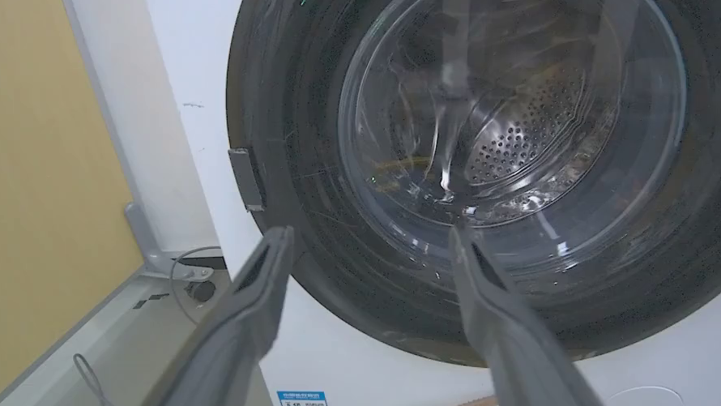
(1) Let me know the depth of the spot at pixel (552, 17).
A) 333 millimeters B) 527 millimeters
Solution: A)
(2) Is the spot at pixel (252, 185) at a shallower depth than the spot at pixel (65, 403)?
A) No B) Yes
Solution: B)
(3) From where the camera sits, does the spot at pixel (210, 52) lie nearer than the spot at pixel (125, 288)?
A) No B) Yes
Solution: B)
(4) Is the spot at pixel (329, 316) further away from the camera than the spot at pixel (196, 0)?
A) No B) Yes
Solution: B)
